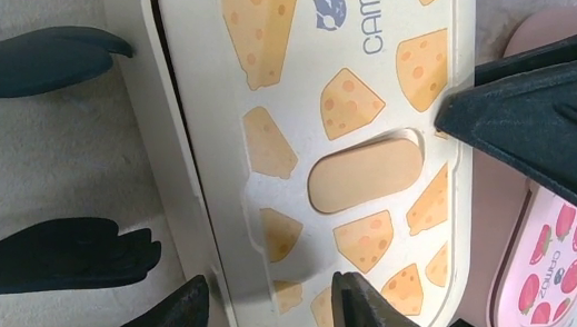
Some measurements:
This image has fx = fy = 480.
- the point at [327, 323] depth estimate: 6 inches.
- the point at [309, 218] to the point at [325, 128] dist: 1 inch.
- straight-line distance the point at [377, 55] to the point at [503, 69]: 2 inches.
- the point at [325, 128] vs the point at [503, 69] nearer: The point at [325, 128].
- the point at [391, 21] or the point at [235, 65] nearer camera: The point at [235, 65].
- sensor-to-point at [309, 218] distance: 6 inches.
- range the point at [391, 21] to the point at [235, 65]: 2 inches.
- the point at [377, 55] depth value: 6 inches.
